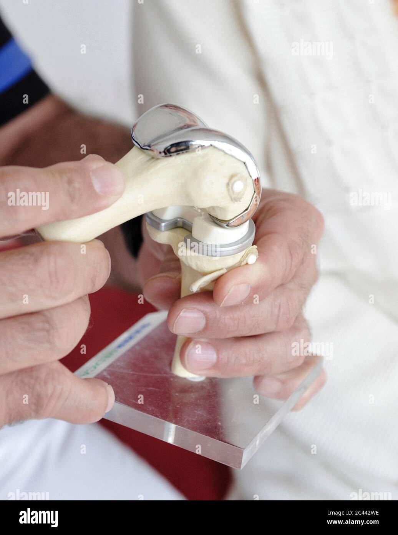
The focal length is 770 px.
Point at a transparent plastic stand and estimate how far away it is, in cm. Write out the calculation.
Location: (182, 399)
Edges: (92, 358), (269, 433)
Apparent size = √((269 - 92)² + (433 - 358)²) = 192 px
Actual size ≈ 10.2 cm
Distance = focal length · actual size / apparent size = 770 · 10.2 / 192 = 40.9 cm
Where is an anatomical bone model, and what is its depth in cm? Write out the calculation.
Location: (183, 198)
Edges: (157, 106), (202, 378)
Apparent size = √((202 - 157)² + (378 - 106)²) = 276 px
Actual size ≈ 12.1 cm
Distance = focal length · actual size / apparent size = 770 · 12.1 / 276 = 33.8 cm
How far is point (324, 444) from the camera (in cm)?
51.4
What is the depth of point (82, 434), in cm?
45.9
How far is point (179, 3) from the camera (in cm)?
55.7
